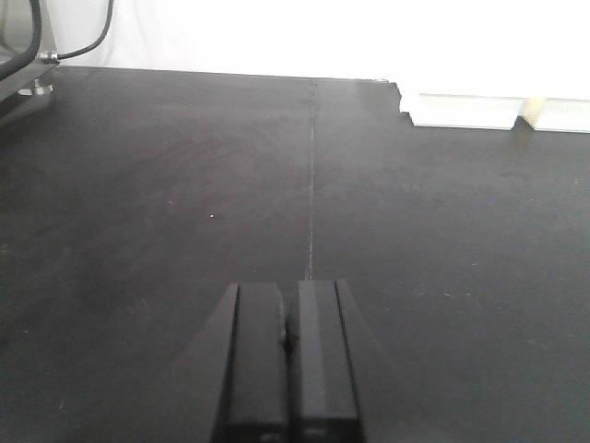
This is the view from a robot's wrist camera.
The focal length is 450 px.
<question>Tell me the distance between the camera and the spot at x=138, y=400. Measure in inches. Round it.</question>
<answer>3</answer>
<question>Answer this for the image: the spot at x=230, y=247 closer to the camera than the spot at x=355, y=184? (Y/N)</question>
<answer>Y</answer>
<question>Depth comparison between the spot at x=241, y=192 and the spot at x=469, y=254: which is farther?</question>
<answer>spot at x=241, y=192</answer>
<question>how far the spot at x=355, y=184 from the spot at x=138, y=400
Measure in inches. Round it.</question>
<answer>16</answer>
